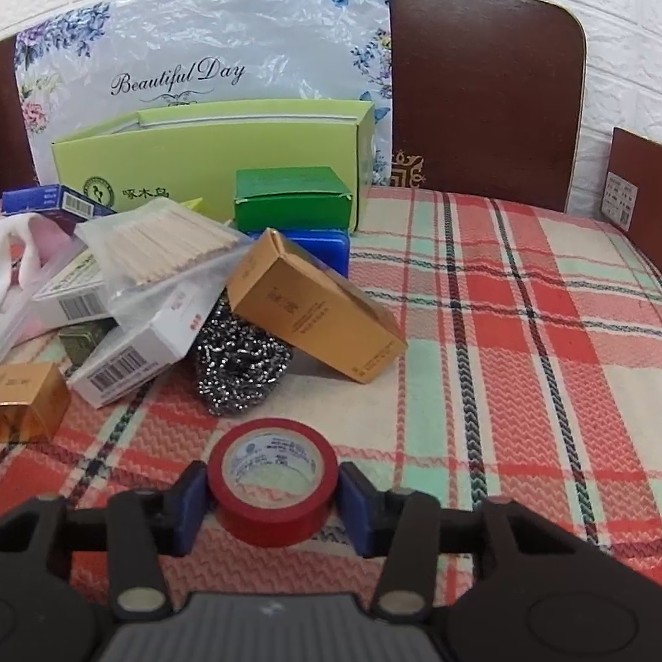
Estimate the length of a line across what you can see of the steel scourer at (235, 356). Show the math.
Physical size ≈ 4.0 cm
Edge pixels: (201, 398), (258, 328)
Apparent size = √((258 − 201)² + (398 − 328)²) = 90 px
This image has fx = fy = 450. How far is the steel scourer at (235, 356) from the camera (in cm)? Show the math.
Distance = focal length × physical size ÷ apparent size = 450 × 4.0 ÷ 90 = 20.0 cm
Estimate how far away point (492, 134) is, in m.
0.380
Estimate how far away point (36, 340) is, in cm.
25.2
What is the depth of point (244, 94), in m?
0.424
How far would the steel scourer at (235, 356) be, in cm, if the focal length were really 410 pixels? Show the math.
Distance = focal length × physical size ÷ apparent size = 410 × 4.0 ÷ 90 = 18.2 cm
